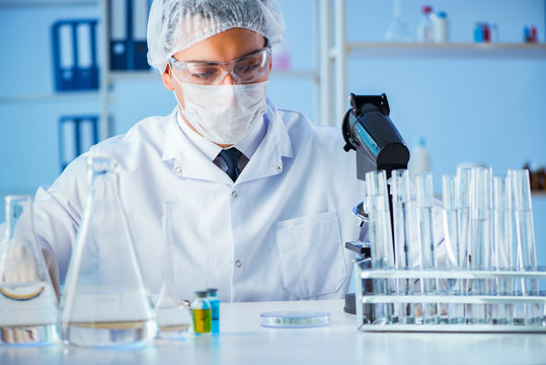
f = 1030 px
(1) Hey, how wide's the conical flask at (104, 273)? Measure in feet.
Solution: 0.3 feet
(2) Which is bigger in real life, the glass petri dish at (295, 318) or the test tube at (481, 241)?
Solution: the test tube
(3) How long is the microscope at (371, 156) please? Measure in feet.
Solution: 1.1 feet
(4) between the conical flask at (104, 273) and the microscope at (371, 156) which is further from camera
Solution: the microscope
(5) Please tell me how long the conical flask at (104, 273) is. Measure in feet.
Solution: 0.8 feet
